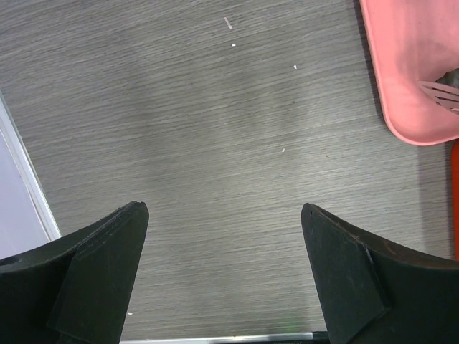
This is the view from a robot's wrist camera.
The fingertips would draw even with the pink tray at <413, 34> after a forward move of 137 mm.
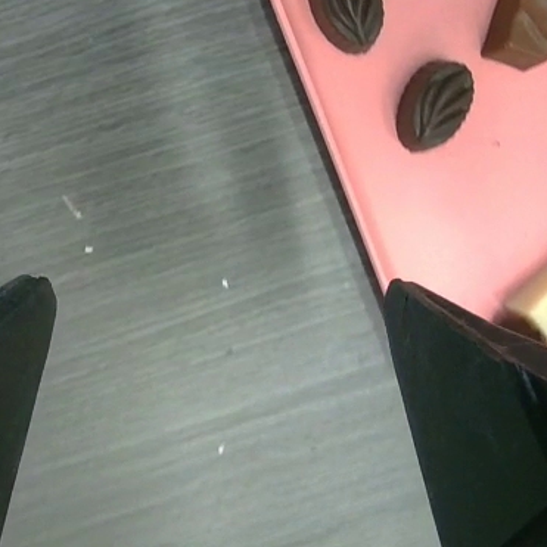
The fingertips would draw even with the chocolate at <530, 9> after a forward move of 111 mm.
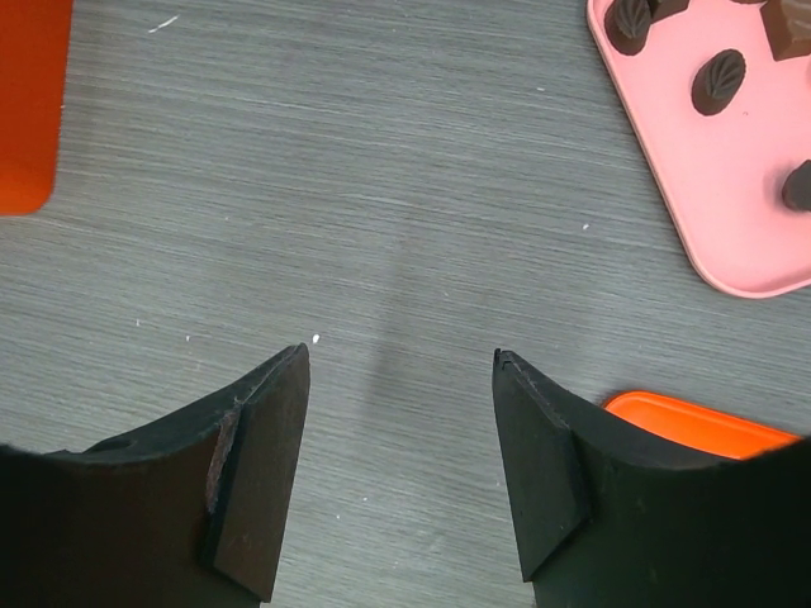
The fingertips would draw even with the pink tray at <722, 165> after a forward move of 165 mm.
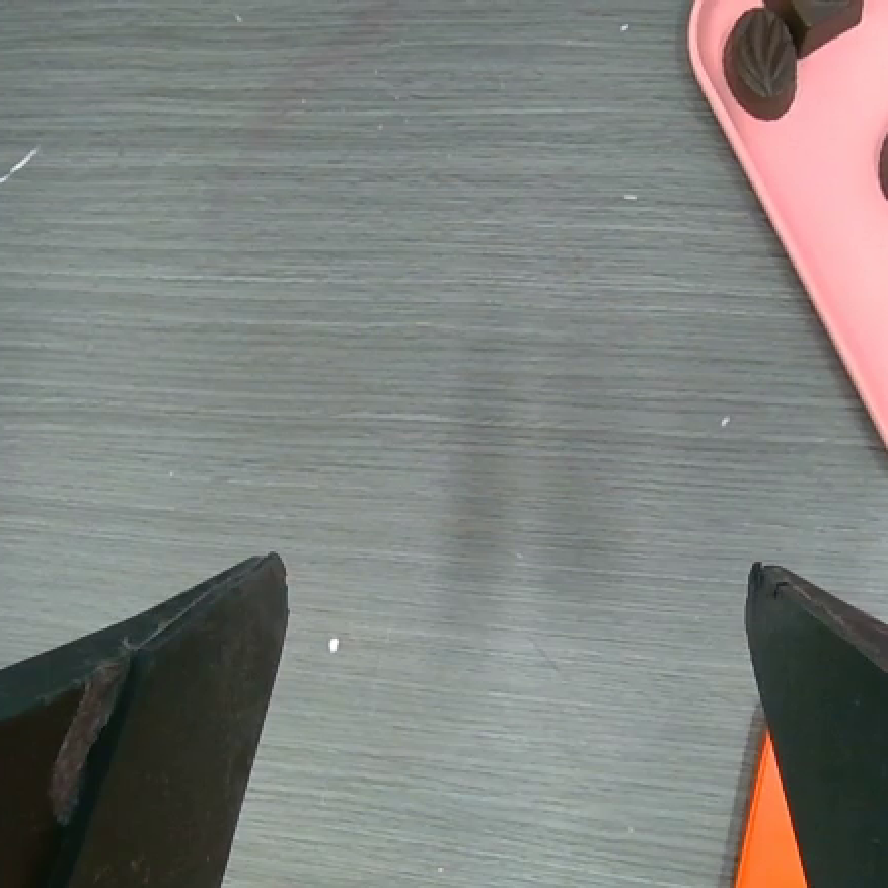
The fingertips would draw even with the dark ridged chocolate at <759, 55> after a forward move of 208 mm.
